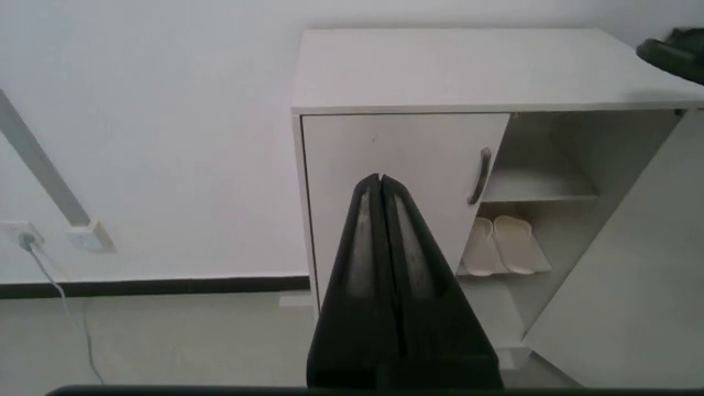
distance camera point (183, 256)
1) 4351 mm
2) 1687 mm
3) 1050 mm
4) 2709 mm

3

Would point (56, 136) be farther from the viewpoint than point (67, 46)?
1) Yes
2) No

1

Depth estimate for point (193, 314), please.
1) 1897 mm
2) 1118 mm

2

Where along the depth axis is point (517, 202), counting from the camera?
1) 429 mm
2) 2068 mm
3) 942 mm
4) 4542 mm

3

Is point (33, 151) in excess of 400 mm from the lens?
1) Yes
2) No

1

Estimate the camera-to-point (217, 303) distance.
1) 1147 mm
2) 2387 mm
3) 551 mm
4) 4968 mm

1

